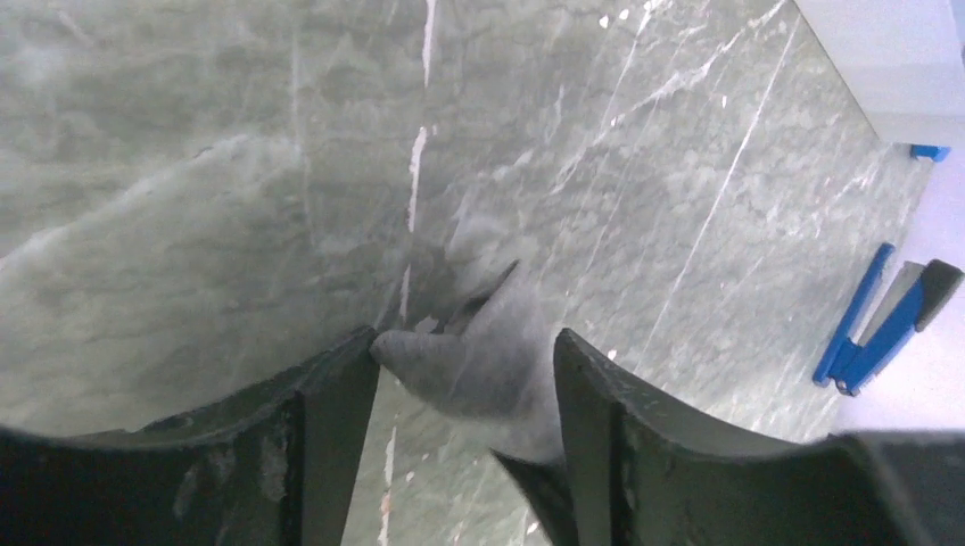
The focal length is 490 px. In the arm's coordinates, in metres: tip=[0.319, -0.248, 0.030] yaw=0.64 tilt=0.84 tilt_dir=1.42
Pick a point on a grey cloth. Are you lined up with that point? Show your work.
Grey cloth: pixel (473, 369)
Spot straight below the gripper: (427, 314)
Gap right in the image ≈ 0.008 m
Gap up in the image ≈ -0.017 m
Image right, in the arm's axes = (cos(yaw), sin(yaw)) = (cos(0.64), sin(0.64)) = (0.802, 0.597)
Image up, in the arm's axes = (-sin(yaw), cos(yaw)) = (-0.597, 0.802)
Move = gap right × image right + gap up × image up = 0.008 × (0.802, 0.597) + (-0.017) × (-0.597, 0.802) = (0.017, -0.009) m
Goal = tip + move = (0.319, -0.248) + (0.017, -0.009) = (0.336, -0.257) m
Length of the move = √(0.017² + (-0.009)²) = 0.019 m
Lined up (within 0.02 m)? 0.019 < 0.02, so yes
